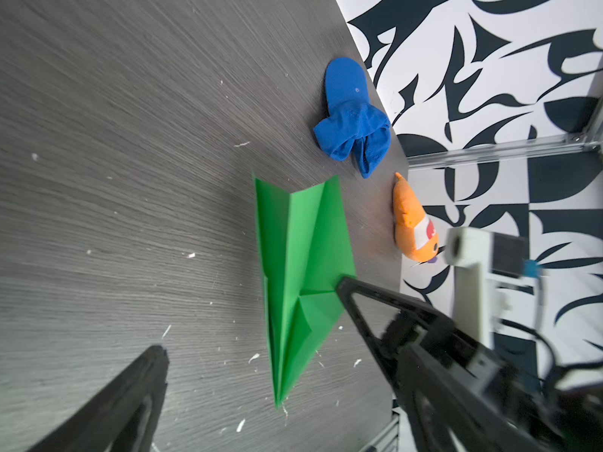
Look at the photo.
What's the remaining forward stroke to the green paper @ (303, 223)? Give it in centimeters. Round it. Just the number.
13
How big is the sideways gap from the hand to the green paper, and which way? Give it in centimeters. Round it. Just the number. Positive means left.
-2
